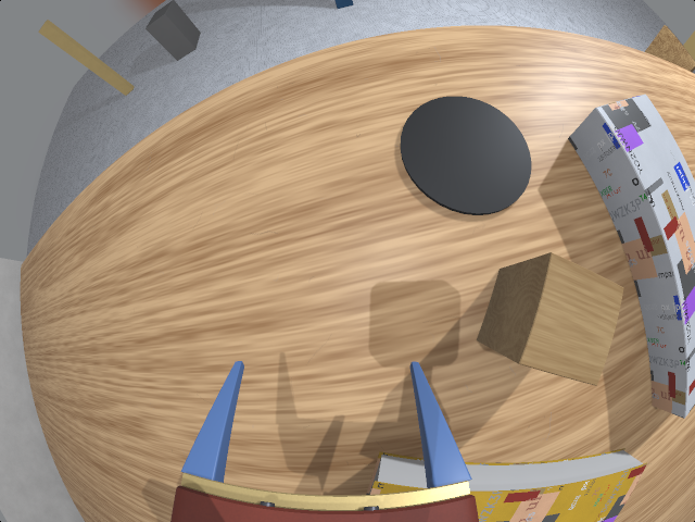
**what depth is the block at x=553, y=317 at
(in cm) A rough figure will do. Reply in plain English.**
From the lens, the block at x=553, y=317 is about 8 cm away.

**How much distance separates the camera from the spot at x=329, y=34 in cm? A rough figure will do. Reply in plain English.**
Looking through the camera, the spot at x=329, y=34 is about 108 cm away.

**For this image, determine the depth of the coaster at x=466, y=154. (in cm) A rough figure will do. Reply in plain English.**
From the look of it, the coaster at x=466, y=154 is 16 cm from the camera.

